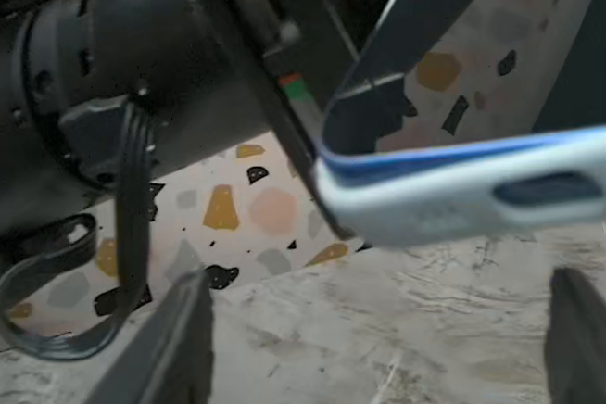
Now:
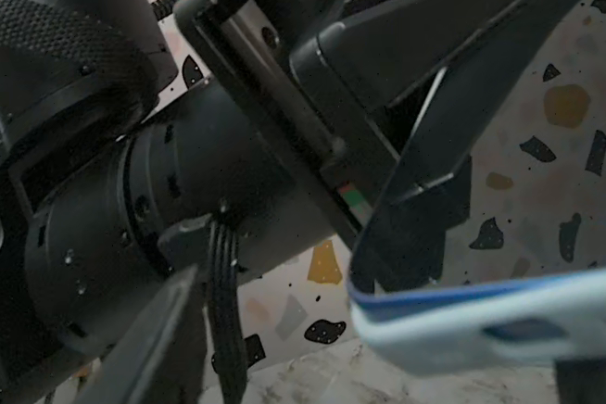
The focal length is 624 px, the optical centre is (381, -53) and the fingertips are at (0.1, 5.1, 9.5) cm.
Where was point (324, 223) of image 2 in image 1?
[259, 116]
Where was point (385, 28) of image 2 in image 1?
out of view
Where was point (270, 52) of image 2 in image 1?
out of view
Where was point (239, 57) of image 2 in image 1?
out of view
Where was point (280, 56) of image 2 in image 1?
out of view
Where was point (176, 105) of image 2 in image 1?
out of view
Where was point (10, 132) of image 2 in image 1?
out of view
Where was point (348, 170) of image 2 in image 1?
[295, 59]
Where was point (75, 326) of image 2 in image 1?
out of view
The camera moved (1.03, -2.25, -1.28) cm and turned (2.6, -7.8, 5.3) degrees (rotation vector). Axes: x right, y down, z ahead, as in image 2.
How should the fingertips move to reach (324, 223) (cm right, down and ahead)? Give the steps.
Same point in image 1: (259, 116)
Lens distortion: small, but non-square pixels can throw off triangulation
Depth ~ 16.2 cm
Right of the camera ~ -1.5 cm
Down from the camera ~ 6.7 cm
From the fingertips = (right, down, depth) - fingertips = (-1.5, 6.7, 16.2) - (0.1, 5.1, 9.5) = (-1.6, 1.6, 6.7) cm
Would the fingertips close on that exact spot? no
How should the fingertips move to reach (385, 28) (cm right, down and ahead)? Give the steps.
Same point in image 1: out of view, so can't triangulate
Depth ~ 13.8 cm
Right of the camera = (x - centre x) * depth / focal length = (385 - 381) * 13.8 / 624 = 0.1 cm
Down from the camera = (y - centre y) * depth / focal length = (28 - (-53)) * 13.8 / 624 = 1.8 cm
From the fingertips = (right, down, depth) - fingertips = (0.1, 1.8, 13.8) - (0.1, 5.1, 9.5) = (0.0, -3.3, 4.3) cm
Would the fingertips close on that exact spot? no
